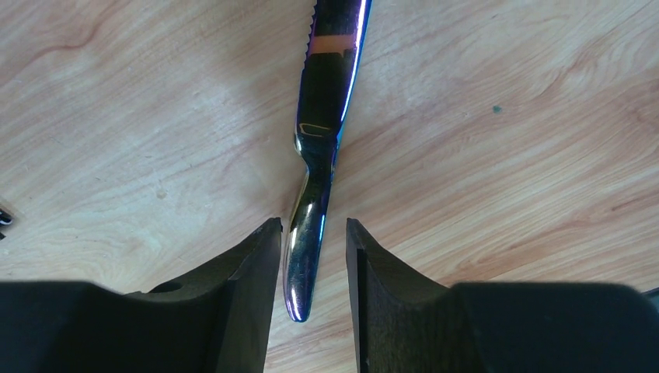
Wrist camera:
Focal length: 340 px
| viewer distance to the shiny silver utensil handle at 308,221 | 0.151 metres |
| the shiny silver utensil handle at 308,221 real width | 0.016 metres |
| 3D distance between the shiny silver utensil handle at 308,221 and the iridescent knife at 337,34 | 0.078 metres |
